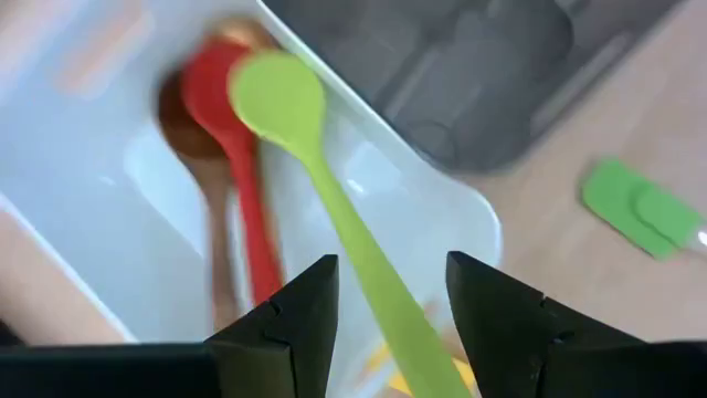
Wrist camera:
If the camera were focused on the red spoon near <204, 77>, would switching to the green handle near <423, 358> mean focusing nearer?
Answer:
yes
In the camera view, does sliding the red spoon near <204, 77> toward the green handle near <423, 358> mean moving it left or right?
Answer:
right
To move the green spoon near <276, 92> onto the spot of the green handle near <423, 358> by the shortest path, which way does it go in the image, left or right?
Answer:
right
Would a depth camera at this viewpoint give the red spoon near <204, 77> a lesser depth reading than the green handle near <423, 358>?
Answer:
no
